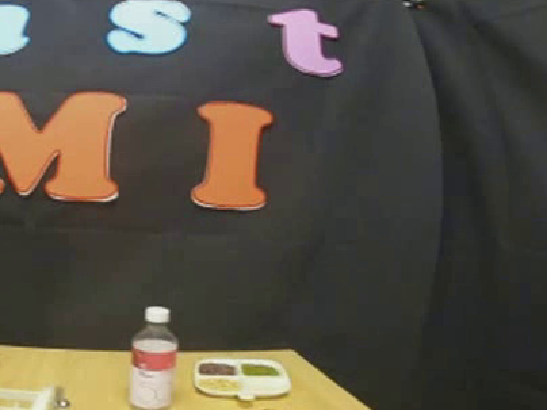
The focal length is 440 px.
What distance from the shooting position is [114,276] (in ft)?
2.648

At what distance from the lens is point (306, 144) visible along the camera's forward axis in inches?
38.15

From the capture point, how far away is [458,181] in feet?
3.309

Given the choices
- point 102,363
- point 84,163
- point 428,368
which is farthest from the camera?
point 428,368

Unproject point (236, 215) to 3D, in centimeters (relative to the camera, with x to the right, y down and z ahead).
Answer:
(-7.4, 2.5, 89.6)

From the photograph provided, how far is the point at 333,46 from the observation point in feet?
3.433

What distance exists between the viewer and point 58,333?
75.8cm

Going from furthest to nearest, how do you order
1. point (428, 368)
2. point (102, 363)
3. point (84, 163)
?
1. point (428, 368)
2. point (84, 163)
3. point (102, 363)

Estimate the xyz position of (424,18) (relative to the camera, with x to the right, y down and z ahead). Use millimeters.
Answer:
(470, -603, 1107)

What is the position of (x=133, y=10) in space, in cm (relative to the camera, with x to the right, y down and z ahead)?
(-28.1, -53.4, 91.4)

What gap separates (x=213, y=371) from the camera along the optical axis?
0.674 meters

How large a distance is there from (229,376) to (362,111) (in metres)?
0.727

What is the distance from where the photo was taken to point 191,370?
0.716 metres

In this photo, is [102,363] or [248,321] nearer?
[102,363]

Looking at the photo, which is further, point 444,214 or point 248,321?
point 444,214

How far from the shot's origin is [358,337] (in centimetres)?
93.6

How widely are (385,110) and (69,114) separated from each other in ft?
2.336

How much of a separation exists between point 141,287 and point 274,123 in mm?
485

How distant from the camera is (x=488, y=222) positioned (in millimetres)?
922

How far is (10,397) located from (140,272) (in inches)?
17.20

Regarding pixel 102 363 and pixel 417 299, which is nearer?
pixel 102 363

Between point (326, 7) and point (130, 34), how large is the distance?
51.4cm

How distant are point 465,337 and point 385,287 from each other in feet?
0.776
